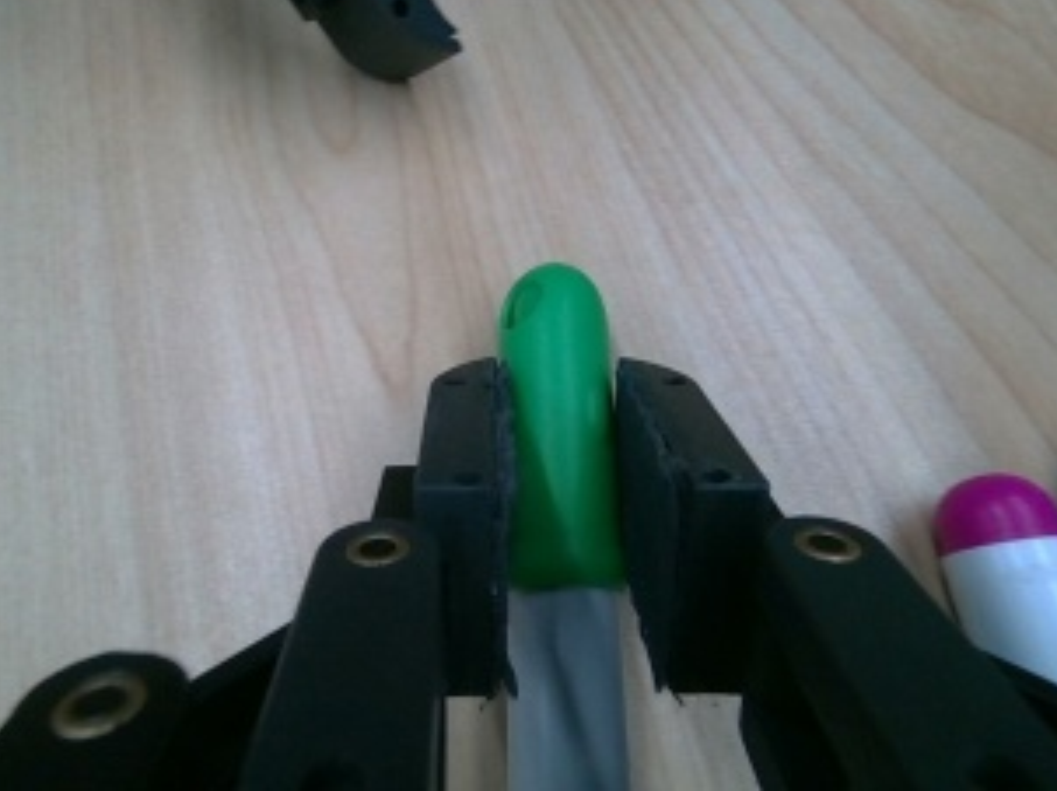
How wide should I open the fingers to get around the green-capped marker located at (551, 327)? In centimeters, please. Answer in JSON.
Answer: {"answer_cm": 1.1}
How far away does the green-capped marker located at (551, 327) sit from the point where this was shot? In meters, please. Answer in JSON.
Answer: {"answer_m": 0.092}
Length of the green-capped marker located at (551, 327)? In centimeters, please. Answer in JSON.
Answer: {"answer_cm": 3.9}
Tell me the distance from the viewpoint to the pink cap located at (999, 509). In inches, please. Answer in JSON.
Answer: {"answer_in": 3.9}
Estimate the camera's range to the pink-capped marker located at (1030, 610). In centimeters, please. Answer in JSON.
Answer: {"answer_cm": 9.4}
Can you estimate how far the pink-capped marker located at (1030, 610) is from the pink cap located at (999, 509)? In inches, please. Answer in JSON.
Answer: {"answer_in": 0.5}
